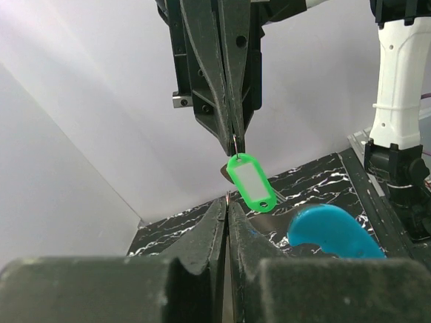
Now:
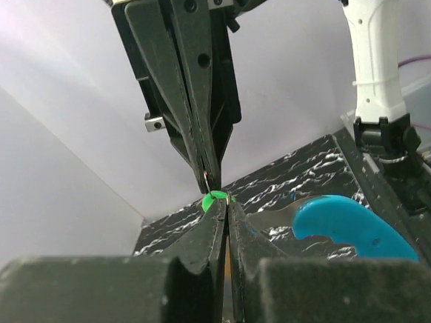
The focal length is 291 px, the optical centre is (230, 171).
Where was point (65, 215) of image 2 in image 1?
[64, 210]
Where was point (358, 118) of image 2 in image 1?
[371, 139]
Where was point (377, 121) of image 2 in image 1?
[388, 147]
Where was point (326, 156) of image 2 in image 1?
[332, 175]
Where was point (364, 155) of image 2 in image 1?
[370, 177]
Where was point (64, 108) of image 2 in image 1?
[74, 103]
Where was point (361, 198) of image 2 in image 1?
[364, 221]
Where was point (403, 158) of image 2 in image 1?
[410, 185]
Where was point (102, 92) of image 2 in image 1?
[114, 91]
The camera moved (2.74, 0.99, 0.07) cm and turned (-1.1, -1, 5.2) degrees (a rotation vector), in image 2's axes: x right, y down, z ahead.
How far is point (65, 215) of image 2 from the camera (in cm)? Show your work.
Same point in image 1: (64, 210)
Lens distortion: small
With the camera's turn undone = (64, 210) rotated by (1.1, 1, -5.2) degrees = (75, 218)
Parallax in x = 75 - 65 = 10 px
Pixels from centre = 75 - 230 = -155 px
Depth = (focal length × move right - pixels from centre × move ahead) / parallax = (291 × 2.74 - (-155) × 0.07) / 10 = (797.34 - (-10.85)) / 10 = 808.19 / 10 = 80.8 cm
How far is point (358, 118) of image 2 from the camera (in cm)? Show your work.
Same point in image 1: (371, 139)
Lens distortion: small
With the camera's turn undone = (371, 139) rotated by (1.1, 1, -5.2) degrees = (374, 120)
Parallax in x = 374 - 358 = 16 px
Pixels from centre = 374 - 230 = 144 px
Depth = (focal length × move right - pixels from centre × move ahead) / parallax = (291 × 2.74 - 144 × 0.07) / 16 = (797.34 - 10.08) / 16 = 787.26 / 16 = 49.2 cm
